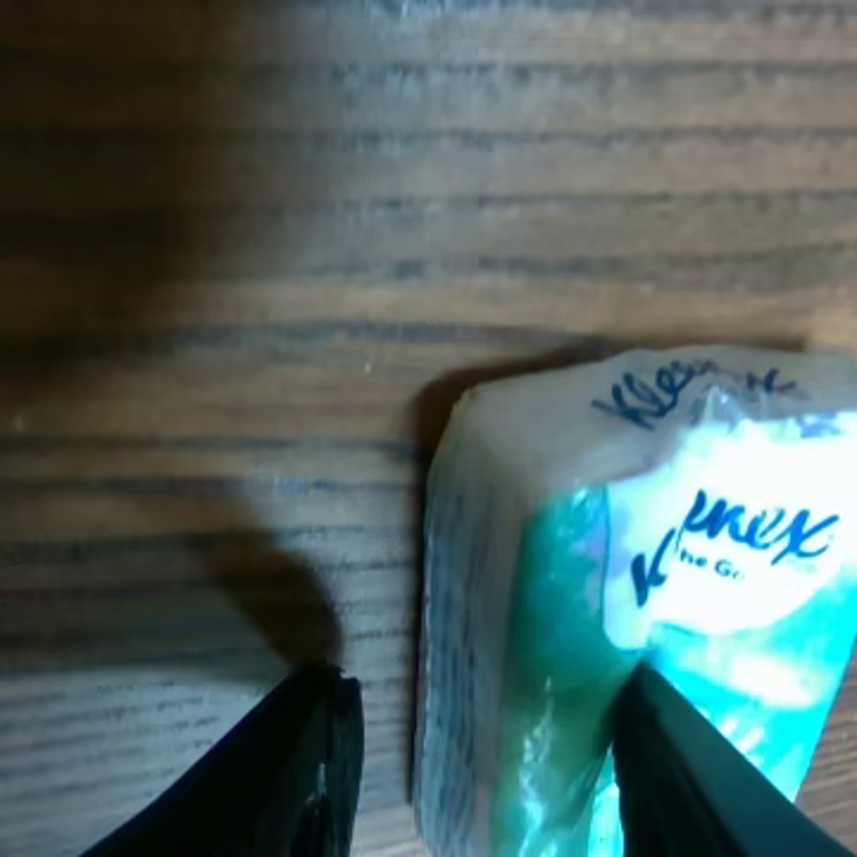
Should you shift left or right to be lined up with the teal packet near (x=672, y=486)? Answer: The teal packet near (x=672, y=486)? right.
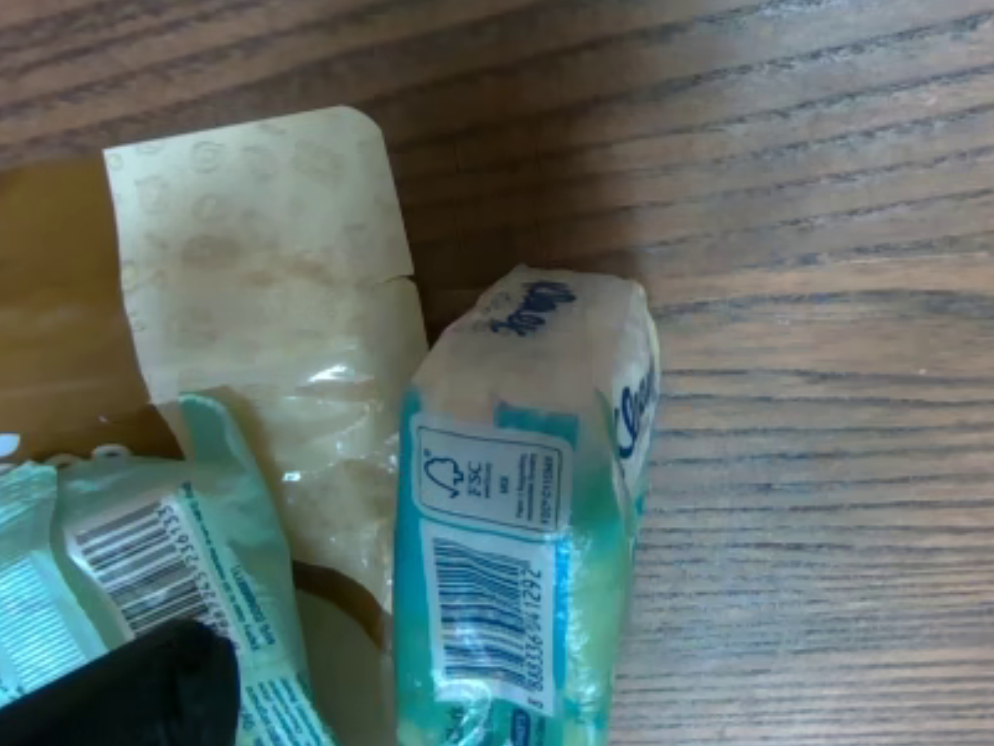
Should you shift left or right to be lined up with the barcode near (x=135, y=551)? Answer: The barcode near (x=135, y=551)? left.
